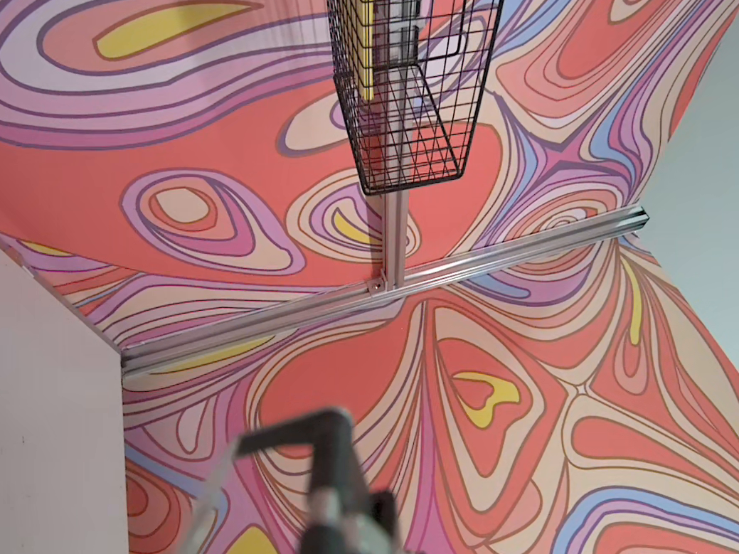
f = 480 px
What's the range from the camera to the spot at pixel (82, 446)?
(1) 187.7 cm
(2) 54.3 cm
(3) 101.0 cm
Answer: 2
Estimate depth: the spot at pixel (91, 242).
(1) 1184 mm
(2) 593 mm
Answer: 2
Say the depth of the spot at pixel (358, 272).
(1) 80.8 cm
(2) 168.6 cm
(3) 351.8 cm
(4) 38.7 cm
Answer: 1
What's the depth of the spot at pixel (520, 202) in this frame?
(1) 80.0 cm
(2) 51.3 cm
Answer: 1
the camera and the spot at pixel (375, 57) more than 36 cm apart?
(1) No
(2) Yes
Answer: 2
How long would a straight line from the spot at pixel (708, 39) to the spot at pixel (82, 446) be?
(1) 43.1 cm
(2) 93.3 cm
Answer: 2
